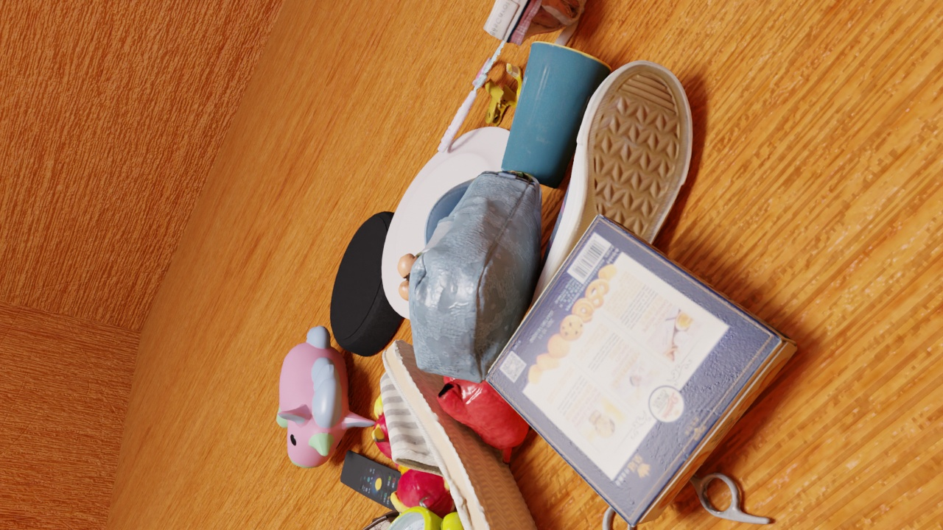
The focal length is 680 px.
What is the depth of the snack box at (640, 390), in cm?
44.0
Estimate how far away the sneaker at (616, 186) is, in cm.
54.0
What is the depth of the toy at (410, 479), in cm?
65.0
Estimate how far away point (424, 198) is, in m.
0.761
